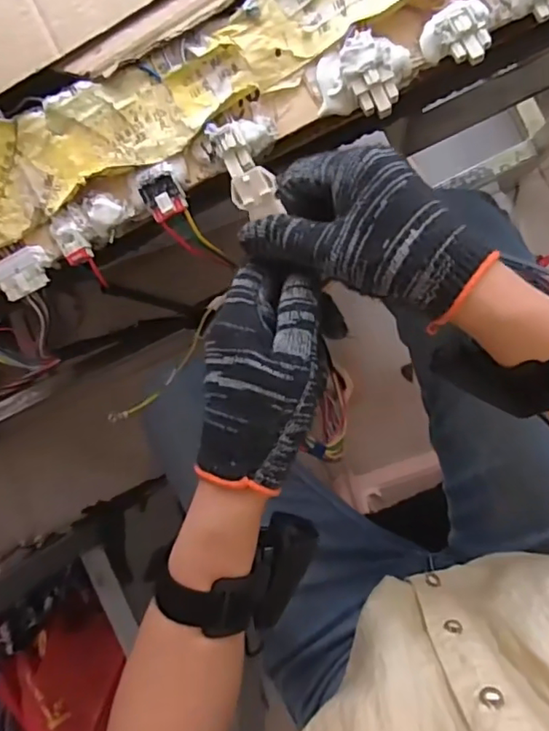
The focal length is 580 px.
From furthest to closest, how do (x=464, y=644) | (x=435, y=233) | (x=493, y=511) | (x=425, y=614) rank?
(x=493, y=511)
(x=425, y=614)
(x=464, y=644)
(x=435, y=233)

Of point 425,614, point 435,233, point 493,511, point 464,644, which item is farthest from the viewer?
point 493,511

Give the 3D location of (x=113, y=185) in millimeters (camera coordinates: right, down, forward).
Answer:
(-94, -107, 337)

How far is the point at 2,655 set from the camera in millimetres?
1137

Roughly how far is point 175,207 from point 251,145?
56 millimetres

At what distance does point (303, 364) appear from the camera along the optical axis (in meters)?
0.31

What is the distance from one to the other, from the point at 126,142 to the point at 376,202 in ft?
0.51

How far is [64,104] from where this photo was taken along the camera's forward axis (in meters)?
0.34

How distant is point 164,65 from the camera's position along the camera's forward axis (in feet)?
1.07

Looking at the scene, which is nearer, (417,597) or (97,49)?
(97,49)

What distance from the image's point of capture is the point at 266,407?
0.30 m

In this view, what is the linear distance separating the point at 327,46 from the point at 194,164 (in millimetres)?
100

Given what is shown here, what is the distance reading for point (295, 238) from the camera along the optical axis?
1.004 feet

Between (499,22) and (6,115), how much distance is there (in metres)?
0.29

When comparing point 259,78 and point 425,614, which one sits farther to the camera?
point 425,614

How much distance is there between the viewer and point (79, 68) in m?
0.34

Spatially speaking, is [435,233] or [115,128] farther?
[115,128]

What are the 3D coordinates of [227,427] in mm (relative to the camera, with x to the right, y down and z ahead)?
(-24, 31, 309)

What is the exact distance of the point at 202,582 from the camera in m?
0.33

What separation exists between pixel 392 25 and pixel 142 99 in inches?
5.83

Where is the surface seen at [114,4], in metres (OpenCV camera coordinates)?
(-0.094, -0.213, 0.328)

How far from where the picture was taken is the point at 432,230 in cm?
28.0

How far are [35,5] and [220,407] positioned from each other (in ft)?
0.87
